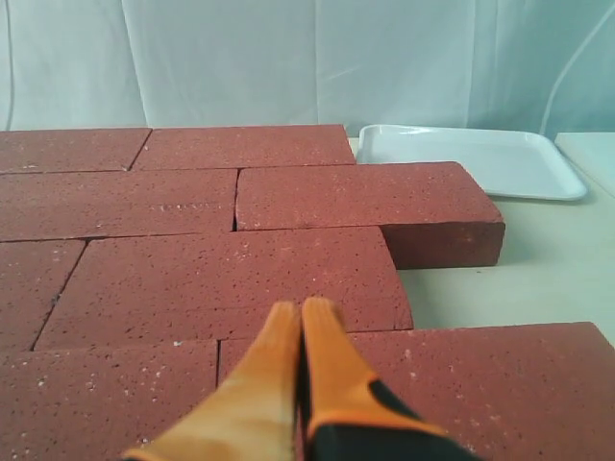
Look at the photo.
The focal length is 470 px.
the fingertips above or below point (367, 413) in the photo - Above.
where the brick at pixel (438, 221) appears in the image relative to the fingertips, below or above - Above.
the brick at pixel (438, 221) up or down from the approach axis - Down.
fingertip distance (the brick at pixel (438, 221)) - 31.1 centimetres.
